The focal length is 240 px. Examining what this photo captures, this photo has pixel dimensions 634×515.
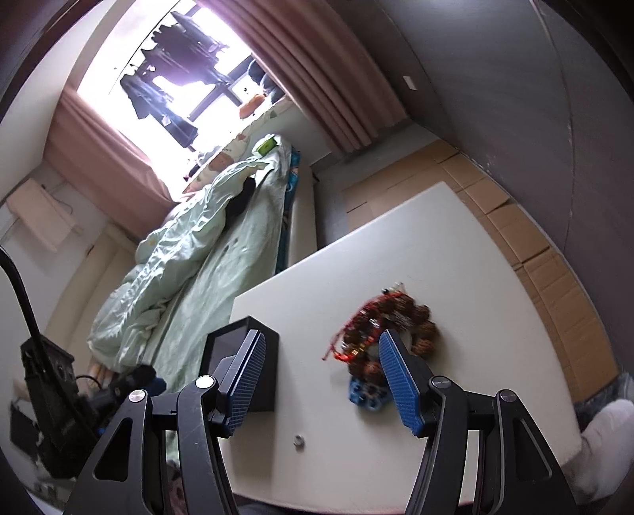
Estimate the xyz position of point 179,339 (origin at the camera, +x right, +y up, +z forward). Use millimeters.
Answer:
(-370, -175, 546)

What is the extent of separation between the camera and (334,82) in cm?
114.3

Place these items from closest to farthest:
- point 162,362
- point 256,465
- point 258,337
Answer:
point 258,337
point 256,465
point 162,362

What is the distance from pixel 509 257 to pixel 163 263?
1173 mm

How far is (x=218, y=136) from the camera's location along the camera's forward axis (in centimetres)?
207.6

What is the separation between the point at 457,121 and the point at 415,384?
108.5 centimetres

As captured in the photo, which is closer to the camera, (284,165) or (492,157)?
(492,157)

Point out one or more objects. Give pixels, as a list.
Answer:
- box [265, 378]
- ring [298, 440]

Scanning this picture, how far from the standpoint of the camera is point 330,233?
120.6 centimetres

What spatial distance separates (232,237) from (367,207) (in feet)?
2.247

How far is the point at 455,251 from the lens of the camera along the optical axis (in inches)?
9.12

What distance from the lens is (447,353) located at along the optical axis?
183mm

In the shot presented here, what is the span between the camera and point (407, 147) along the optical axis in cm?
123.8

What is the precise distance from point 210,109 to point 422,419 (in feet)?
9.558

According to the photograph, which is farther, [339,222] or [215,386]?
[339,222]

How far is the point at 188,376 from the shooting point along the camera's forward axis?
0.424m

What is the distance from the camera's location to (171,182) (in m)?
1.769

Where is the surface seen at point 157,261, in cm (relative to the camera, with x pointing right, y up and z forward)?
(-86.5, 6.2, 109.1)
